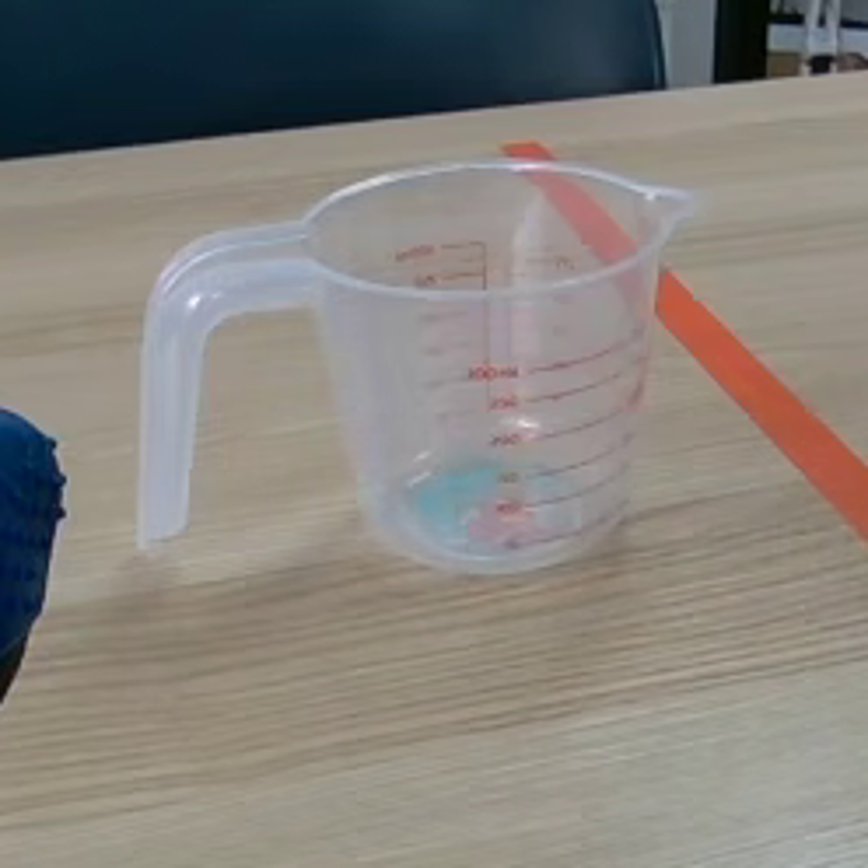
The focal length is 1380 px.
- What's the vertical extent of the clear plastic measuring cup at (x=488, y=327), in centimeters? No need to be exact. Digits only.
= 9
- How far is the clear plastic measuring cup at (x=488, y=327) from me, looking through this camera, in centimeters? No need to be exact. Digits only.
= 31
